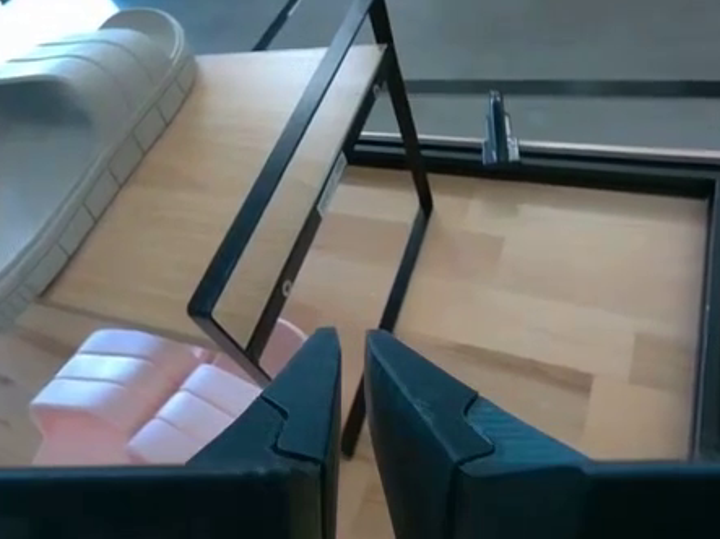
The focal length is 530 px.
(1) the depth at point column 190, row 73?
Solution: About 12.5 inches.
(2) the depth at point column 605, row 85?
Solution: About 64.1 inches.
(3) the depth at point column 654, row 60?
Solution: About 64.8 inches.
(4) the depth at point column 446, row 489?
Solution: About 2.5 inches.
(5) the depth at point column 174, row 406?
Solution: About 12.0 inches.
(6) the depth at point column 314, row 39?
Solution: About 85.6 inches.
